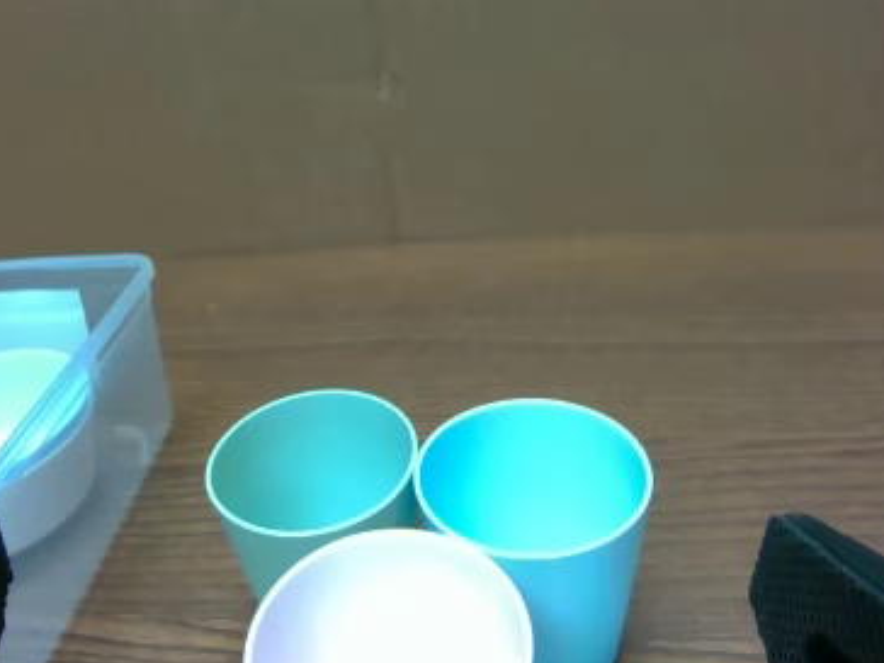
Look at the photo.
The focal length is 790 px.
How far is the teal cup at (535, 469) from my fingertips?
0.213 m
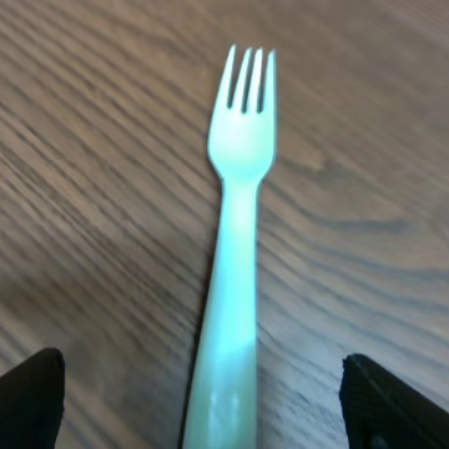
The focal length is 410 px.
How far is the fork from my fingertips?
0.037 m
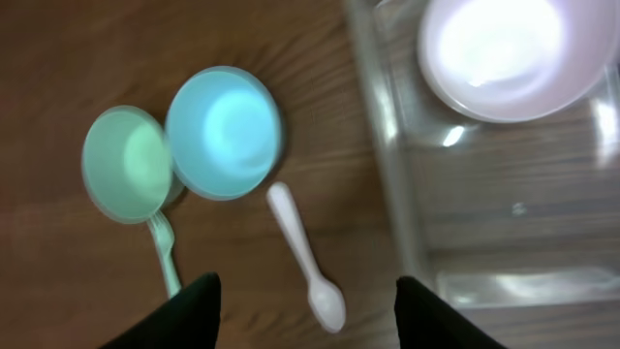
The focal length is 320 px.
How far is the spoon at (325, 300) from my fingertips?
0.246 m
